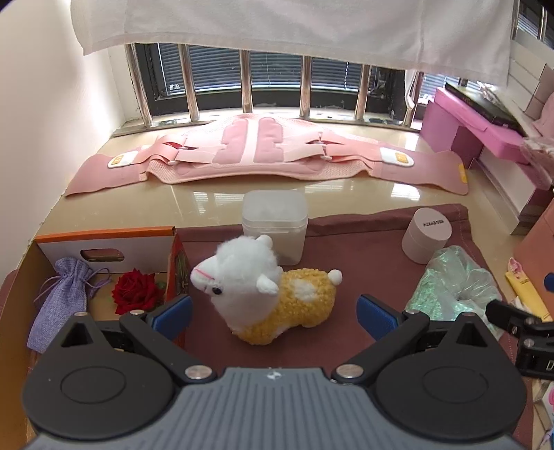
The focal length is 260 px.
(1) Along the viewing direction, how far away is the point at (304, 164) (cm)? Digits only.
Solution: 42.9
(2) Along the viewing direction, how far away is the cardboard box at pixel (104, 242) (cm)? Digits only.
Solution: 24.6
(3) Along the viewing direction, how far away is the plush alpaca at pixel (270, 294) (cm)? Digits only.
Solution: 16.4
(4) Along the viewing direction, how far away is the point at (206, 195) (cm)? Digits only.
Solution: 39.0
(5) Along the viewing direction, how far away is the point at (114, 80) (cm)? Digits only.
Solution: 53.6
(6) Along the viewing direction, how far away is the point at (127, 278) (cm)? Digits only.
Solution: 24.3
